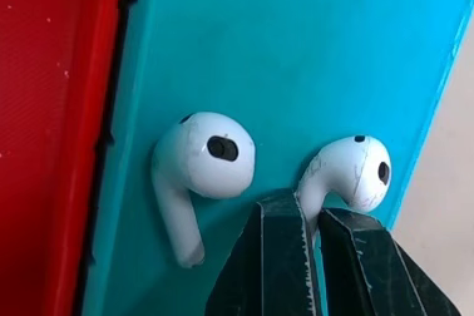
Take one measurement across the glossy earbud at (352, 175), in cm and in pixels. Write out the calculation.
Physical span ≈ 1.9 cm
Endpoints: (296, 193), (390, 164)
Span in pixels = √((390 − 296)² + (193 − 164)²) = 98 px
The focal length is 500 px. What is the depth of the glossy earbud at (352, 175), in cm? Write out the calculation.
Depth = focal length × physical span / span in pixels = 500 × 1.9 / 98 = 9.7 cm
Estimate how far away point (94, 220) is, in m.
0.085
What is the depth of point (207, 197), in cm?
8.7
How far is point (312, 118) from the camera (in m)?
0.097
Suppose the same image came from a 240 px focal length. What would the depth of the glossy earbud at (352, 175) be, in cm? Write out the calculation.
Depth = focal length × physical span / span in pixels = 240 × 1.9 / 98 = 4.7 cm
